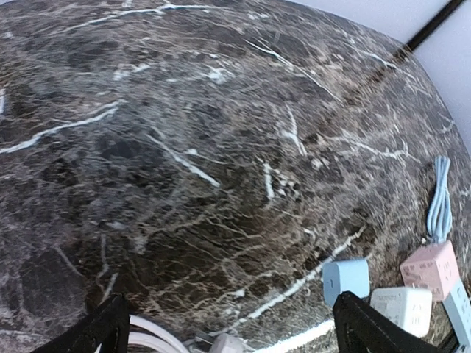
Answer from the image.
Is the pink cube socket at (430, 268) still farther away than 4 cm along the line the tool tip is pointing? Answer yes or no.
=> yes
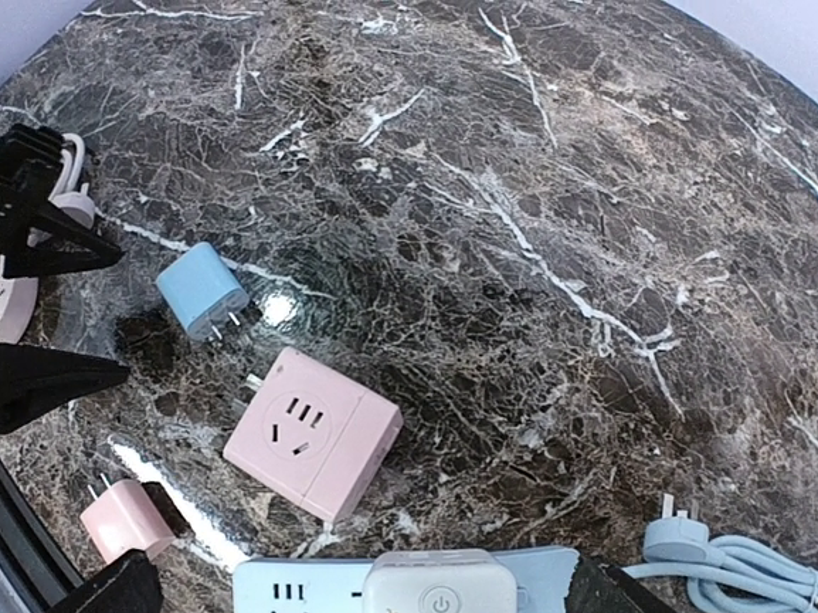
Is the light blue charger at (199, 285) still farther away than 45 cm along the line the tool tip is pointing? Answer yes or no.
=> no
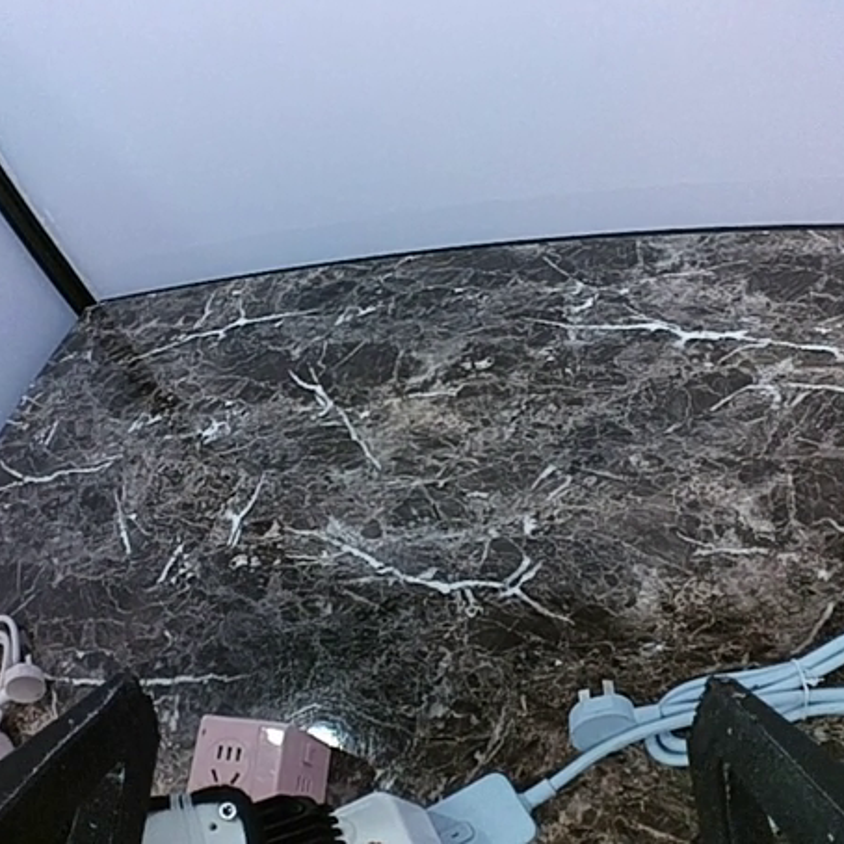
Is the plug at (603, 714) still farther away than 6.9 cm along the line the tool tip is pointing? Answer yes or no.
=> yes
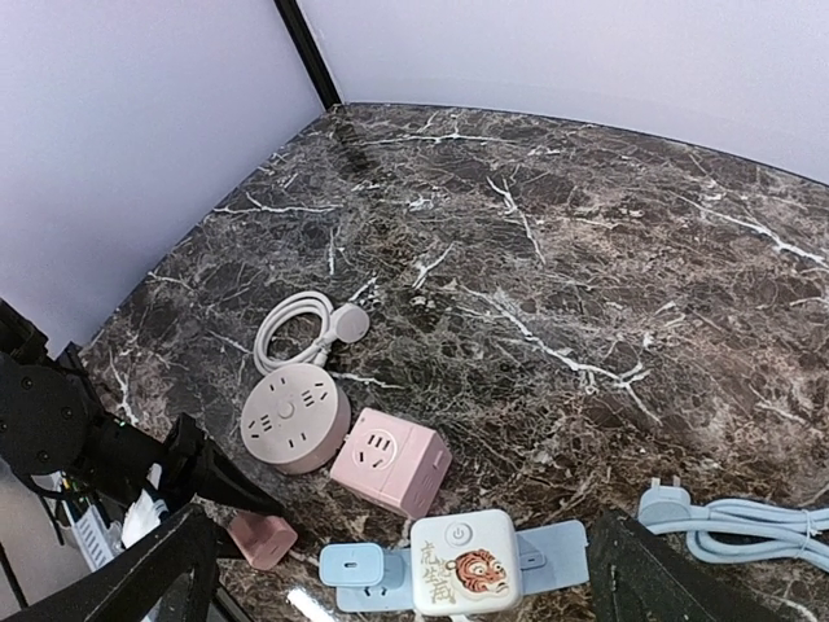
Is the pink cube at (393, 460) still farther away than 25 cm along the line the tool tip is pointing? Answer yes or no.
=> no
